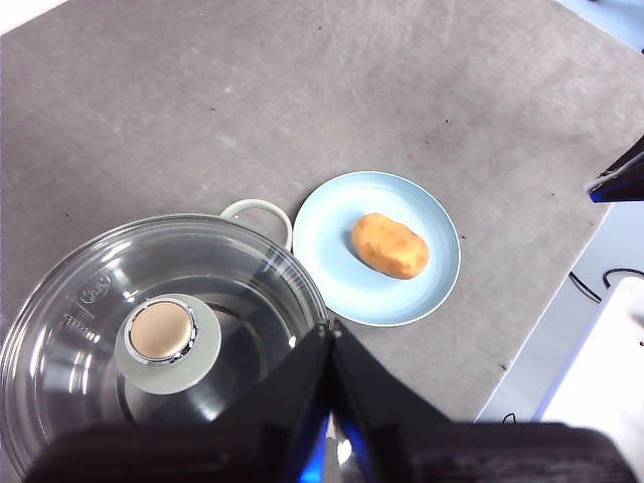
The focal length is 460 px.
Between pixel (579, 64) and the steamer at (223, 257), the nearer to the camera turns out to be the steamer at (223, 257).
